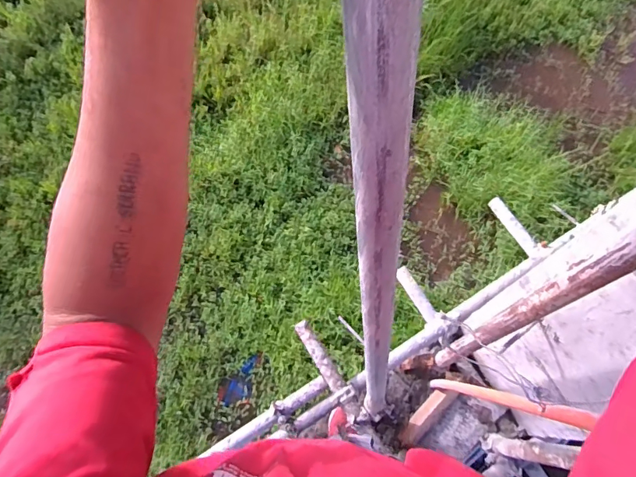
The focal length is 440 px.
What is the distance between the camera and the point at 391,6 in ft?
0.793

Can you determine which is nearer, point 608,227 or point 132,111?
point 132,111

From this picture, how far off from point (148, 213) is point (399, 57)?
0.645 ft

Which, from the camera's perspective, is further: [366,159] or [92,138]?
[366,159]

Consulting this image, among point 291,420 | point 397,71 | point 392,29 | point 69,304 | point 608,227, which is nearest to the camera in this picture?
point 392,29

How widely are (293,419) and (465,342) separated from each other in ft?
1.732

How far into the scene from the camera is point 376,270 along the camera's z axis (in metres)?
0.500

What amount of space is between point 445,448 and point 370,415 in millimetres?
272

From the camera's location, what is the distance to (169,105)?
0.913ft

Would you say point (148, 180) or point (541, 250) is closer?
point (148, 180)

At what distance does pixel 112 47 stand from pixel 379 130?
17.9 centimetres

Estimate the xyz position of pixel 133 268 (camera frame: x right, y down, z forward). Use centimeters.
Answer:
(-13.3, 2.2, 31.6)

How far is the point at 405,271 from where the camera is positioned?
143.9 centimetres

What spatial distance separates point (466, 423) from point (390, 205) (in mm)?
1131

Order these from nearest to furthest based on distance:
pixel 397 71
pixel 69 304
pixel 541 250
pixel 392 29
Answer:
1. pixel 392 29
2. pixel 397 71
3. pixel 69 304
4. pixel 541 250

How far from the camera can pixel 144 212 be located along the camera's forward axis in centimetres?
30.3

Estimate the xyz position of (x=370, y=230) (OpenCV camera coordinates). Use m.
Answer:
(0.052, -0.008, 0.437)

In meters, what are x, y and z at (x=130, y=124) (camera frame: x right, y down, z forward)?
(-0.115, -0.070, 0.270)

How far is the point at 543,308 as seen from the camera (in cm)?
71.2

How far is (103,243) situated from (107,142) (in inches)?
2.76

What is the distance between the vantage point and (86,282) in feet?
1.007

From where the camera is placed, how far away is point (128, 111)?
10.42 inches

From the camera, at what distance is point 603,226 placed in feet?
2.245
